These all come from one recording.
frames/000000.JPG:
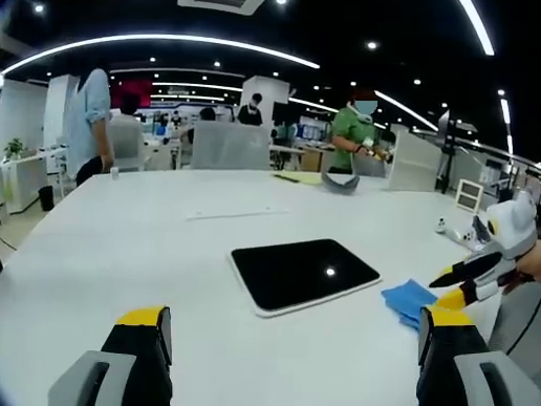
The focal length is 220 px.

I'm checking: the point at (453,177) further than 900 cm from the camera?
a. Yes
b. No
b

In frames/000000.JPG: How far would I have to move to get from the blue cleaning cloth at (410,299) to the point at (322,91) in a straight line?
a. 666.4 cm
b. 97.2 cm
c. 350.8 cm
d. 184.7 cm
a

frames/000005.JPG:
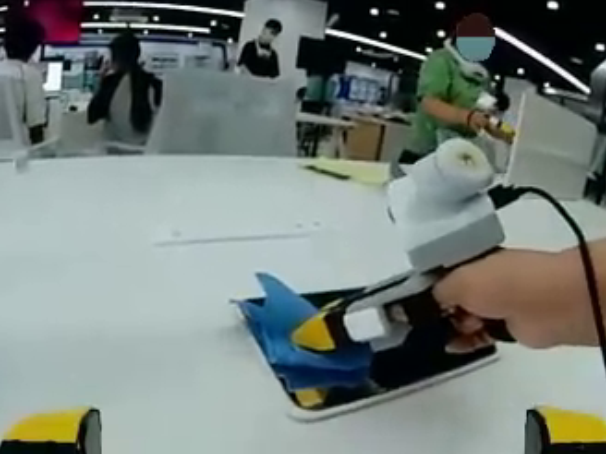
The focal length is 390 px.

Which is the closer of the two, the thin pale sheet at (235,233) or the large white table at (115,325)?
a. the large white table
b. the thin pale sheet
a

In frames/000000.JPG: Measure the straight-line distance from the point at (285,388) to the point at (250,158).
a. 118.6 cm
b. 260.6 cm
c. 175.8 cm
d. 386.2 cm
a

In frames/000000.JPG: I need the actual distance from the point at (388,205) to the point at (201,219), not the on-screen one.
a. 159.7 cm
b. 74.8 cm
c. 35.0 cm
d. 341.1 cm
b

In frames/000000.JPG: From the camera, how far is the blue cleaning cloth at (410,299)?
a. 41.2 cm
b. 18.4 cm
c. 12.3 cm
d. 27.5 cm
d

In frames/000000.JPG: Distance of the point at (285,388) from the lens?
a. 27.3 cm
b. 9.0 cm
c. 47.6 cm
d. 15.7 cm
d

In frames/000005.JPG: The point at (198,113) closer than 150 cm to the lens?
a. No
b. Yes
b

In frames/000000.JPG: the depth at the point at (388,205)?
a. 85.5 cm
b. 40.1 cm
a

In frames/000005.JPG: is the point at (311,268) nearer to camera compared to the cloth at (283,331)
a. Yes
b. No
b

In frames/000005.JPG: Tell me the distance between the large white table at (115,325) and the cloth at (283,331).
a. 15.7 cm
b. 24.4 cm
a

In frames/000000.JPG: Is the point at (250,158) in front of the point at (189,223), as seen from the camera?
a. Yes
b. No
b

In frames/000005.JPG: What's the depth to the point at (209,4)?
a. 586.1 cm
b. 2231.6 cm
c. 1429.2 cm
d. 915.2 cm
a

